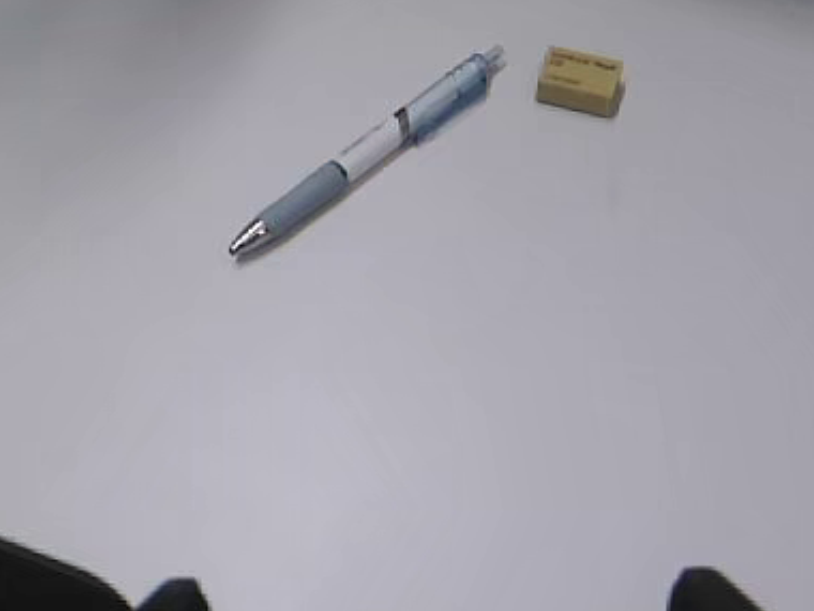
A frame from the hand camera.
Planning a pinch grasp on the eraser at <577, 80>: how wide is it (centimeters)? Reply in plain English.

The breadth of the eraser at <577, 80> is about 2.3 centimetres.

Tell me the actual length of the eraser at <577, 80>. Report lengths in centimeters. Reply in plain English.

At its longest, the eraser at <577, 80> measures roughly 3.3 centimetres.

